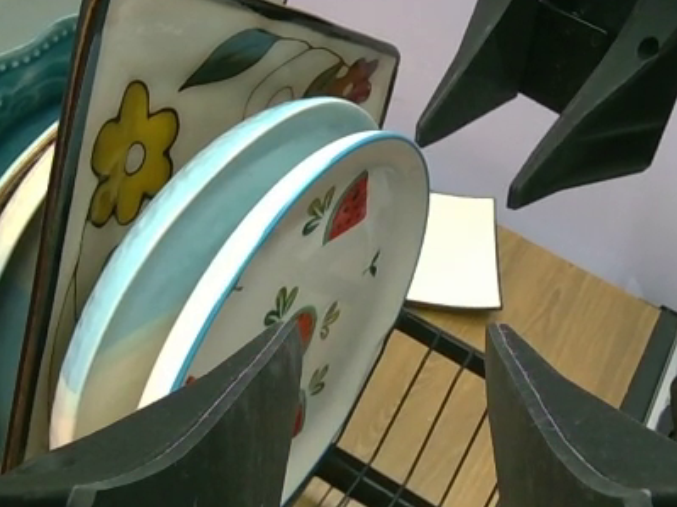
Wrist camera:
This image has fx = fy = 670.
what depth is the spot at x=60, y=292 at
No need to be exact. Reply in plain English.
The range from the camera to the spot at x=60, y=292 is 0.21 m.
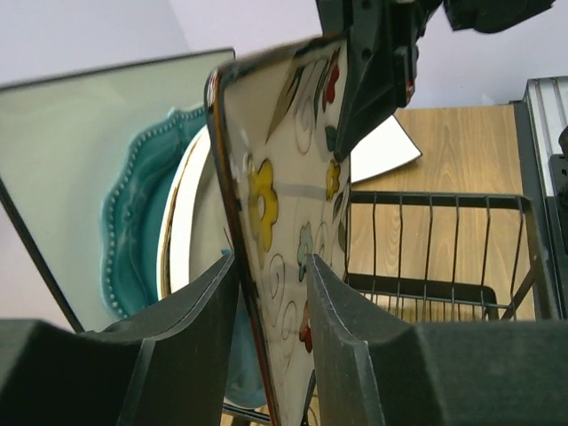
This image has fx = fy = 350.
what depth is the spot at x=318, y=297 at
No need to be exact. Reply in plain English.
The range from the camera to the spot at x=318, y=297 is 0.10 m.
